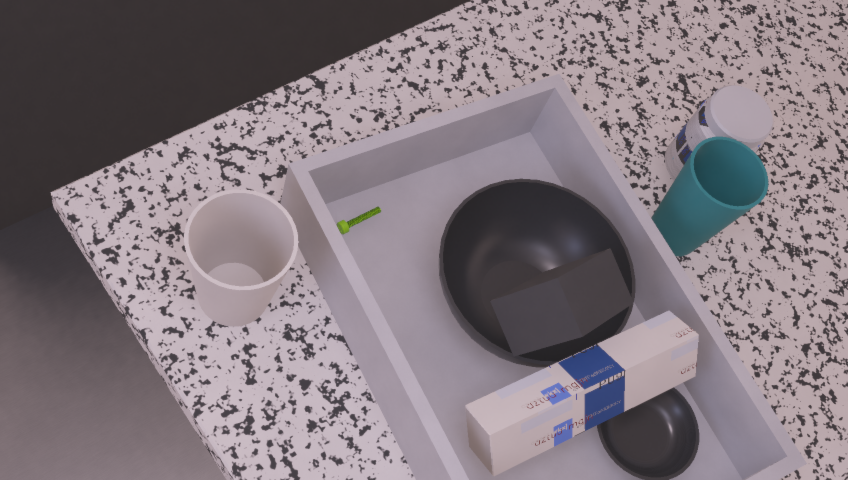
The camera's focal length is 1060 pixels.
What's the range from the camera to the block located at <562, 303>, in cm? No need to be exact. 77 cm.
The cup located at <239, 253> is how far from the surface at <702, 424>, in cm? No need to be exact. 41 cm.
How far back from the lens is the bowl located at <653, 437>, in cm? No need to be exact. 86 cm.
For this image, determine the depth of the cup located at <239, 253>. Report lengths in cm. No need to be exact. 85 cm.
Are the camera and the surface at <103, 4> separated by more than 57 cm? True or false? True.
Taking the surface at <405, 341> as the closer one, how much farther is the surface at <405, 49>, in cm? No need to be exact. 14 cm.
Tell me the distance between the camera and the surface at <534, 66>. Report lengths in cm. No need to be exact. 102 cm.
